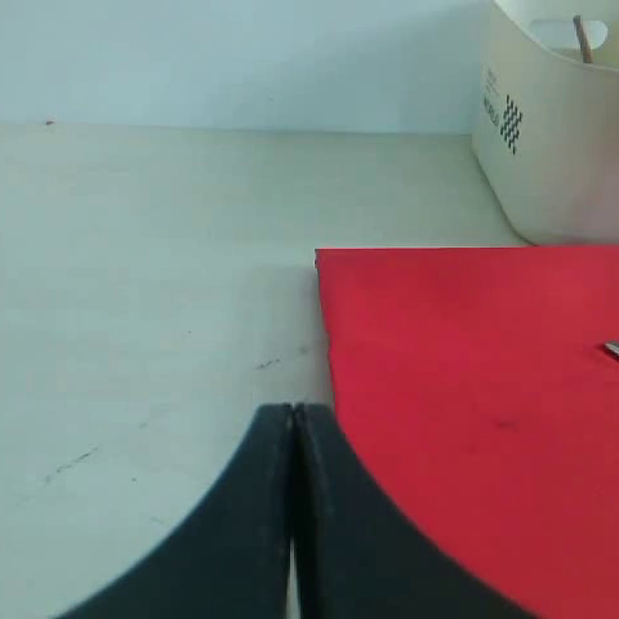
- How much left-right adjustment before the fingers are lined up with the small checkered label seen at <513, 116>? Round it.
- right 17 cm
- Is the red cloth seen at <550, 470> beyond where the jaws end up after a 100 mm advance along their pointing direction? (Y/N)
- Y
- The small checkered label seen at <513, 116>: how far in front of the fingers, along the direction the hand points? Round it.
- 40 cm
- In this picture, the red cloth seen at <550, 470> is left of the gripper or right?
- right
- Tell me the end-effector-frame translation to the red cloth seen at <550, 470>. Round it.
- right 13 cm / down 13 cm / forward 16 cm
